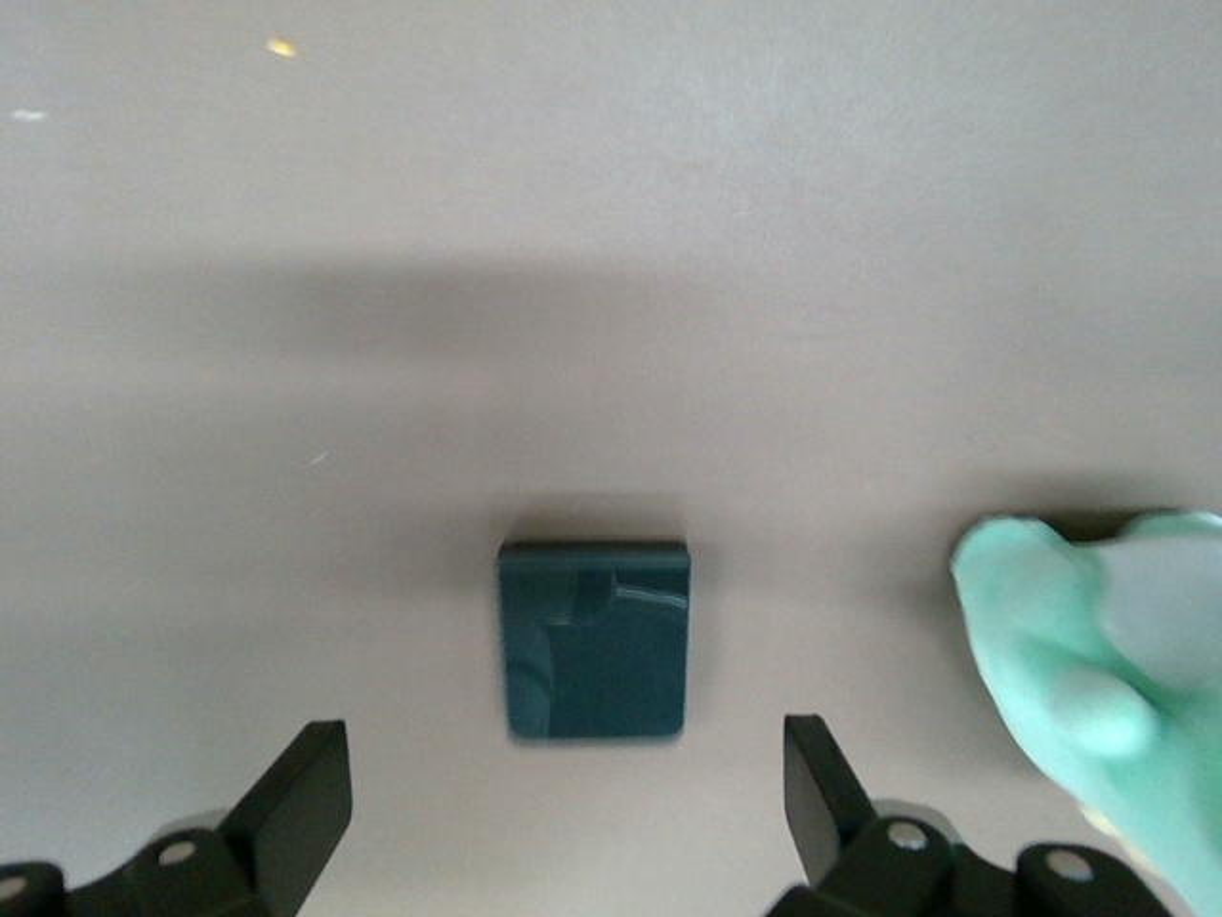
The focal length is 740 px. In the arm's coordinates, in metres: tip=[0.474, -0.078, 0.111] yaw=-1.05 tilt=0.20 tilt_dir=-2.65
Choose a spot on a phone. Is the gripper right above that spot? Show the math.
Phone: pixel (592, 640)
Spot straight below the gripper: (584, 526)
Offset right in the picture ≈ 0.003 m
Offset up in the picture ≈ -0.042 m
Picture right, in the arm's axes = (cos(yaw), sin(yaw)) = (cos(-1.05), sin(-1.05)) = (0.498, -0.867)
Picture up, in the arm's axes = (-sin(yaw), cos(yaw)) = (0.867, 0.498)
Move = offset right × picture right + offset up × picture up = 0.003 × (0.498, -0.867) + (-0.042) × (0.867, 0.498) = (-0.035, -0.024) m
Target = tip + move = (0.474, -0.078) + (-0.035, -0.024) = (0.439, -0.102) m
Distance to move = √((-0.035)² + (-0.024)²) = 0.042 m
Lined up (within 0.02 m)? 0.042 ≥ 0.02, so no
